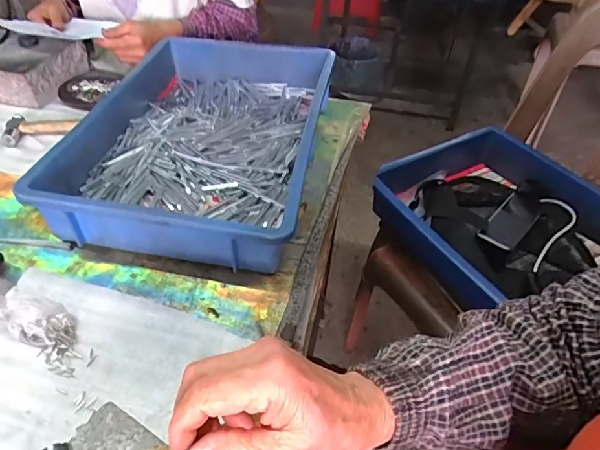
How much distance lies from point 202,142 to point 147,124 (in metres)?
0.09

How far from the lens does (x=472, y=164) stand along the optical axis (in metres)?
0.82

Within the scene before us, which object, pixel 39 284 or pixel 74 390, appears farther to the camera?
pixel 39 284

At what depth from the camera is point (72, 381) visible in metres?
0.39

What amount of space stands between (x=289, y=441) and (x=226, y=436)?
0.03 metres

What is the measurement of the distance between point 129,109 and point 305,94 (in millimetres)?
291

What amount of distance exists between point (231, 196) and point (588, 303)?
0.39 meters

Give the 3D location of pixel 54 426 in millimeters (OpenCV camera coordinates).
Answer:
(-201, 165, 362)

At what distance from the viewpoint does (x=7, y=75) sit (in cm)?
69.9

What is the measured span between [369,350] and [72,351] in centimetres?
86.8

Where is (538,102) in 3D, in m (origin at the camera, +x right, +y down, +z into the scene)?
(0.422, -0.216, 0.815)

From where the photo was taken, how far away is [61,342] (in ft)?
1.37

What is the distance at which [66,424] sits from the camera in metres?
0.36

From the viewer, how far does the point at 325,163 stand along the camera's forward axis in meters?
0.65

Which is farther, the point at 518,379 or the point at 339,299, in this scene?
the point at 339,299

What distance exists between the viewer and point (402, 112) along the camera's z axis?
6.451 ft

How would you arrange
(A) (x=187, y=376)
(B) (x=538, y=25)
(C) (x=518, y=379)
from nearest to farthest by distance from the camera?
(A) (x=187, y=376) < (C) (x=518, y=379) < (B) (x=538, y=25)

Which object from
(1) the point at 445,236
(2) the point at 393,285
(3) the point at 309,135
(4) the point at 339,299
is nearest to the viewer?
(3) the point at 309,135

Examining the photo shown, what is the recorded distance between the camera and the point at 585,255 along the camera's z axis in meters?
0.67

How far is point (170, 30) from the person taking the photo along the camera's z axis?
0.91m

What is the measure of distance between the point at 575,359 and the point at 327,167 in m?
0.40

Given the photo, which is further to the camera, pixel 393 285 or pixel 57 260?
pixel 393 285

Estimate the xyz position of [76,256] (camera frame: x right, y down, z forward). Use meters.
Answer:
(-0.248, 0.035, 0.494)
